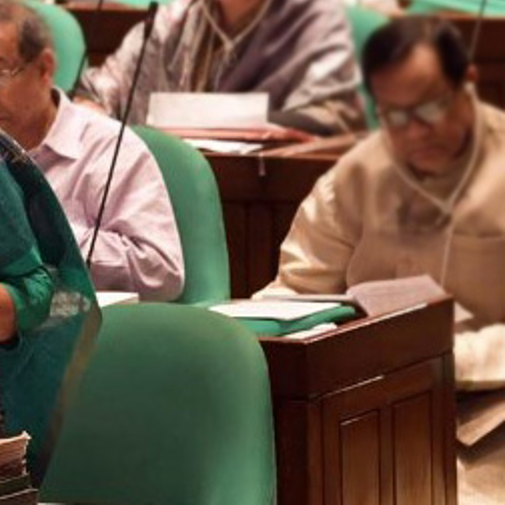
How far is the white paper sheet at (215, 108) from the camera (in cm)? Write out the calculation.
Edge pixels: (146, 111), (269, 111)
Real span ≈ 23.7 cm
Span in pixels = 269 - 146 = 123 px
Focal length ≈ 4900 px
Distance from the camera = focal length · real span / span in pixels = 4900 · 23.7 / 123 = 944.1 cm
